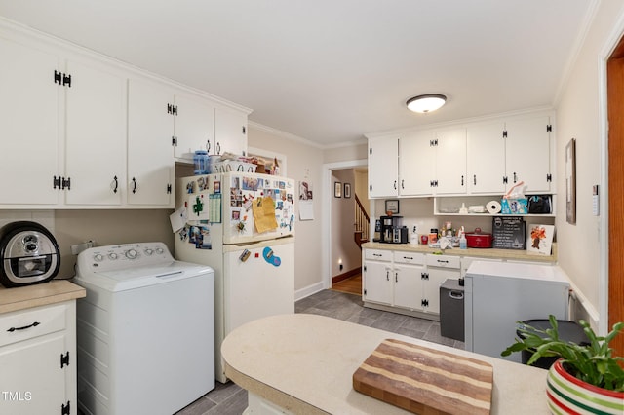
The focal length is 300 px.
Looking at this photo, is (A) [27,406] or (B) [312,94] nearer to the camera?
(A) [27,406]

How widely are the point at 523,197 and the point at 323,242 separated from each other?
2.82 m

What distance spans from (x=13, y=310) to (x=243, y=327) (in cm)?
132

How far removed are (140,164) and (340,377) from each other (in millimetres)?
2247

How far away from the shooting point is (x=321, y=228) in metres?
4.95

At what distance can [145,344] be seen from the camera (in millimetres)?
1884

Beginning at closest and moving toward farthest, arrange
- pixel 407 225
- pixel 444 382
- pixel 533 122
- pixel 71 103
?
pixel 444 382 < pixel 71 103 < pixel 533 122 < pixel 407 225

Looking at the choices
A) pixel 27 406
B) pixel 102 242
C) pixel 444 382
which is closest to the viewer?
pixel 444 382

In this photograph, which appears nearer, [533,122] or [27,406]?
[27,406]

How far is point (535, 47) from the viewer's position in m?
2.01

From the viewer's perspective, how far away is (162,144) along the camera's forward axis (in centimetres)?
249

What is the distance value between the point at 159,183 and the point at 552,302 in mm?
2919

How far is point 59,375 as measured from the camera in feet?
5.66

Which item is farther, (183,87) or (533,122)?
(533,122)

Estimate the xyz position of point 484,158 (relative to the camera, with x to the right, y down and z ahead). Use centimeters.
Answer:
(202, -58, 346)

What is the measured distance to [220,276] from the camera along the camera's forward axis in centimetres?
235

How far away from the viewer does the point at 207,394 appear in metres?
2.24

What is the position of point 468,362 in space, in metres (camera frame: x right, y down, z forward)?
(0.47, 0.47, 0.90)

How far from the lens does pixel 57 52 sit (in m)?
1.93

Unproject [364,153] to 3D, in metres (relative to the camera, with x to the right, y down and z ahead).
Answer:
(0.82, -0.85, 4.62)

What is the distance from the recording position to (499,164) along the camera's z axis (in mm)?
3375

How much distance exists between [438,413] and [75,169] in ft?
8.05

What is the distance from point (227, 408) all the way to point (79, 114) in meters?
2.29
